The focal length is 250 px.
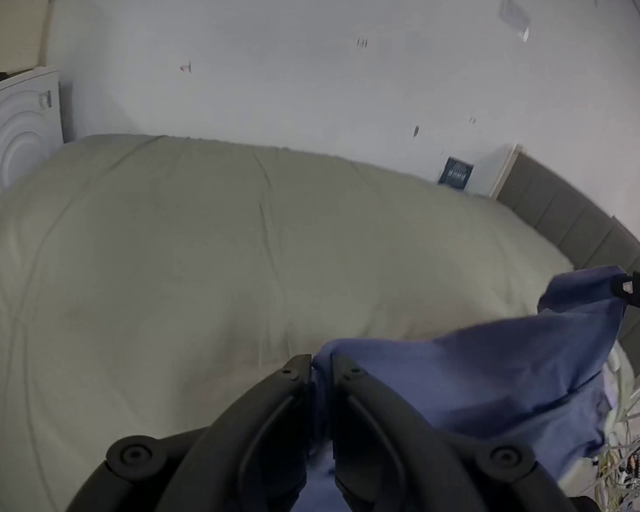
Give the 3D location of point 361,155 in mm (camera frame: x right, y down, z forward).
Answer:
(178, -430, 999)

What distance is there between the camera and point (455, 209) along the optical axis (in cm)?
78.9

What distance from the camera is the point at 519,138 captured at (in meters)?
0.961

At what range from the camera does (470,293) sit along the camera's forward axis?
1.466 ft

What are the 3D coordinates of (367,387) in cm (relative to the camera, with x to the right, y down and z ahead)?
(1.6, 4.6, 7.8)

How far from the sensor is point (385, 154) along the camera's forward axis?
39.64 inches

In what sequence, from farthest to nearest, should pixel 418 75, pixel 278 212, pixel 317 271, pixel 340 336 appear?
pixel 418 75
pixel 278 212
pixel 317 271
pixel 340 336

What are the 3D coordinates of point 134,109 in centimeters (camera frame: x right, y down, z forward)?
(-78.1, -60.6, 72.5)

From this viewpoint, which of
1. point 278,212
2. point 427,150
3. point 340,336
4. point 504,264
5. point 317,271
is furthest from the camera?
point 427,150

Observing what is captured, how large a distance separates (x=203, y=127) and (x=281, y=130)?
0.322 meters

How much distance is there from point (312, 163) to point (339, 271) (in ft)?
1.633

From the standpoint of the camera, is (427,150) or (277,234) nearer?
(277,234)

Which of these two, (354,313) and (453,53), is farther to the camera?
(453,53)

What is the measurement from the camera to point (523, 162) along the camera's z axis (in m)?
0.912

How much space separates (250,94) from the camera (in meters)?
0.788

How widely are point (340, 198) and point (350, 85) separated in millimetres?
546

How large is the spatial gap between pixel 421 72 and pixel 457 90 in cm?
19.9

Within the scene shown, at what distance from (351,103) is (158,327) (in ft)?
3.170

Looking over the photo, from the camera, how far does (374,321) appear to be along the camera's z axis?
0.344m

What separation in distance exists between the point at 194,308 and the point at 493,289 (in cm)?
58.3

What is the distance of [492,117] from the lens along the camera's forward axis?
0.898 m

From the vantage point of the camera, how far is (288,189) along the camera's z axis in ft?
1.936
